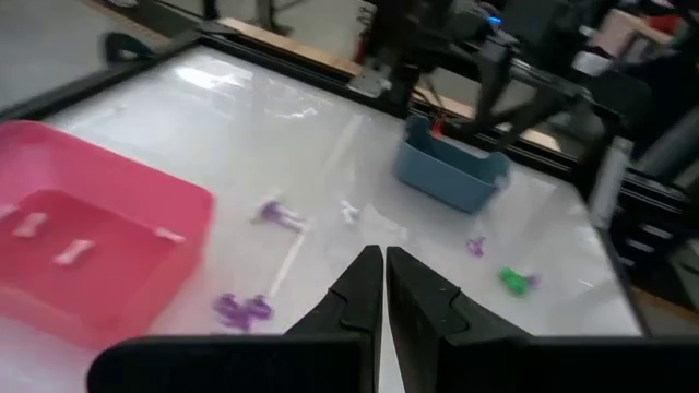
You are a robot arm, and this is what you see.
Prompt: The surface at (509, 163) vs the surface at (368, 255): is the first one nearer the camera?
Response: no

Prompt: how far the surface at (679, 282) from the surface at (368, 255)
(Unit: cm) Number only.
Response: 270.3

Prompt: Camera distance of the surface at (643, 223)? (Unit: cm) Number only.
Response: 63.7

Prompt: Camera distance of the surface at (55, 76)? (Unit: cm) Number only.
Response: 182.8

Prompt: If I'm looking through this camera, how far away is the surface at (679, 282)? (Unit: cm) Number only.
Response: 200.1

